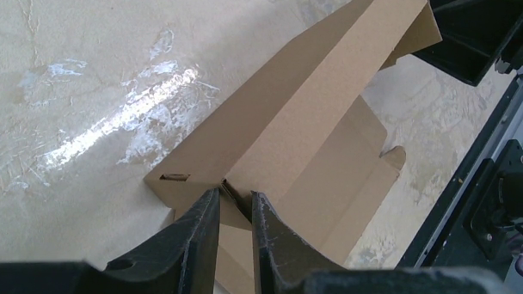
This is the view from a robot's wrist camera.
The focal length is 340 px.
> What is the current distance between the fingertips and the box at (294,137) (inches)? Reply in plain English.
1.6 inches.
